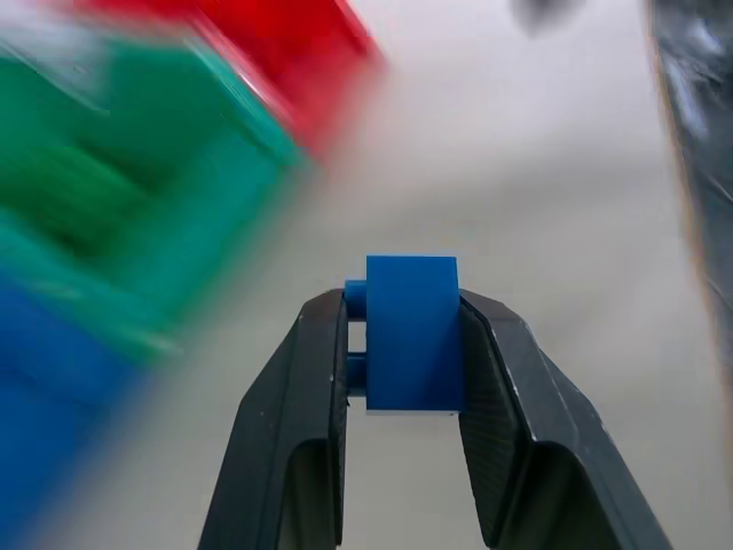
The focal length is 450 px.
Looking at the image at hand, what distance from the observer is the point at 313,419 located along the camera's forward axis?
0.061m

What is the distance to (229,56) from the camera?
0.659ft

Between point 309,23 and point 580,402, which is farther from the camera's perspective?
point 309,23

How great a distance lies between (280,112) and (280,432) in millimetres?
184

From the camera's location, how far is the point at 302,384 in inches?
2.54

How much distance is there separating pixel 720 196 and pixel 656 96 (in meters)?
0.102

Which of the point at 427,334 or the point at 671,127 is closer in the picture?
the point at 427,334

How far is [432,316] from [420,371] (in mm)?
11

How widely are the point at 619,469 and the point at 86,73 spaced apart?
0.913 ft

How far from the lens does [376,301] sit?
0.087m

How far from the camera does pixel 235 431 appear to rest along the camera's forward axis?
0.198ft

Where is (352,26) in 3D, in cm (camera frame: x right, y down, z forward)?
(-0.9, -15.9, 28.5)

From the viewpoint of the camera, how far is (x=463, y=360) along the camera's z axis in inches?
3.27

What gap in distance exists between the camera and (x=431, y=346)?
0.084 metres

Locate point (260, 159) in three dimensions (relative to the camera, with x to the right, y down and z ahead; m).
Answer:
(-0.052, -0.057, 0.220)

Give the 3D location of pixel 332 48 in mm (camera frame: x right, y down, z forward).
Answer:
(-22, -149, 292)

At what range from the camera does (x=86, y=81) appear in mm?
231

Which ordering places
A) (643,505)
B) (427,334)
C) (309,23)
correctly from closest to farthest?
(643,505), (427,334), (309,23)

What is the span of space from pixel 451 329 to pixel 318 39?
267 millimetres

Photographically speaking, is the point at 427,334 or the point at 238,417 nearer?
the point at 238,417

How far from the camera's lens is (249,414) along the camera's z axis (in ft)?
0.204

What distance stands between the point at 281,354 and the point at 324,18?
0.905 ft

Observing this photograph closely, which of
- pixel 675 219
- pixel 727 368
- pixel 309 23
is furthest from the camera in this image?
pixel 309 23
